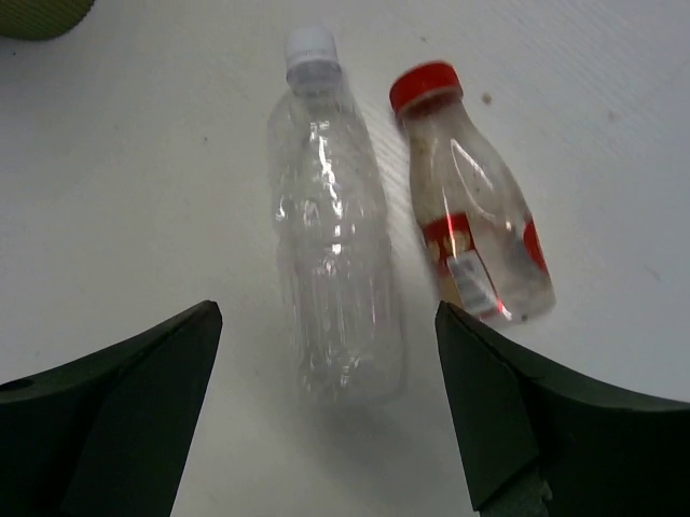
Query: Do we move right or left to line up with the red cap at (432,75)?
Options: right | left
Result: right
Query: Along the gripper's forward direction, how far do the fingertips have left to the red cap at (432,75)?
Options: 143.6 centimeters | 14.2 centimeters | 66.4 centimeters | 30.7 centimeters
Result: 14.2 centimeters
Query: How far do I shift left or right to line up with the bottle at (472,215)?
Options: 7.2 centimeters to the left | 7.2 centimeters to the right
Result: 7.2 centimeters to the right
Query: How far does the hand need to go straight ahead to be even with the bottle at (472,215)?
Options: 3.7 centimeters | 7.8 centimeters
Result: 7.8 centimeters
